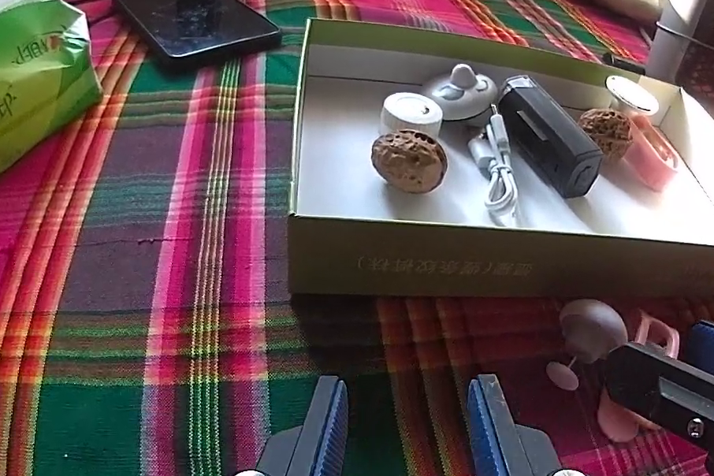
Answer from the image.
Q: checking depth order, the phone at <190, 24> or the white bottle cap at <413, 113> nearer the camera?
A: The white bottle cap
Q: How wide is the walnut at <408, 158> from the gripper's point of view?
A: Approximately 1.2 inches
